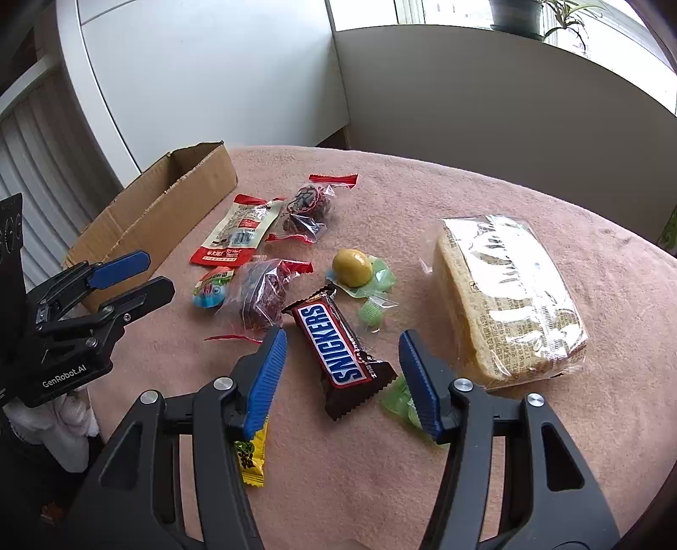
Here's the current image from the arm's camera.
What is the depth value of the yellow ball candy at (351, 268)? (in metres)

0.179m

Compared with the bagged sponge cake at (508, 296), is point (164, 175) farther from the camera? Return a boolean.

true

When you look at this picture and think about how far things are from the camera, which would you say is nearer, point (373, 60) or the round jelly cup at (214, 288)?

the round jelly cup at (214, 288)

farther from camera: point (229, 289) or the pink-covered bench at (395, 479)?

point (229, 289)

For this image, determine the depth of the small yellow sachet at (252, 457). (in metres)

0.108m

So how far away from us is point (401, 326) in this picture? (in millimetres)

159mm

